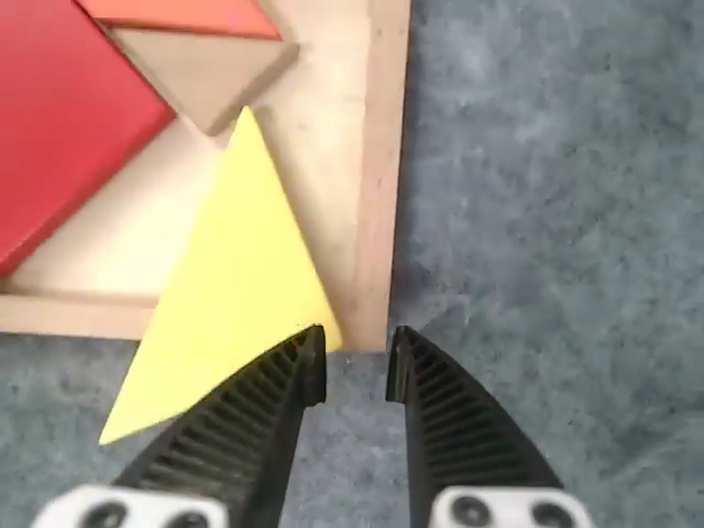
As the crow flies, the yellow triangle at [226, 298] to the spot at pixel [418, 107] is 3.1 inches.
The spot at pixel [166, 509] and the spot at pixel [589, 65] sit about 5.9 inches from each other.
A string stretched from the spot at pixel [330, 508] to the tan triangle at [204, 77] would measure 5.2 inches.
The spot at pixel [453, 326] and the spot at pixel [388, 505] sit about 2.4 inches from each other.
The distance between the camera and the yellow triangle at [226, 298] comes out to 5.7 inches.
The distance from the camera to the tan triangle at [204, 77] is 5.4 inches.
Looking through the camera, the spot at pixel [166, 509] is about 2.8 inches away.
The depth of the spot at pixel [243, 304] is 5.7 inches.
